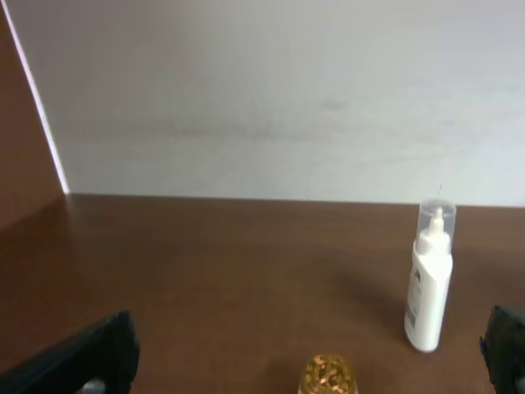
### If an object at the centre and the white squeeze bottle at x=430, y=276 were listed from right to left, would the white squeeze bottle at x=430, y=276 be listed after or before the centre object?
before

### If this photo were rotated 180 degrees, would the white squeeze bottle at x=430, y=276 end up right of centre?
no

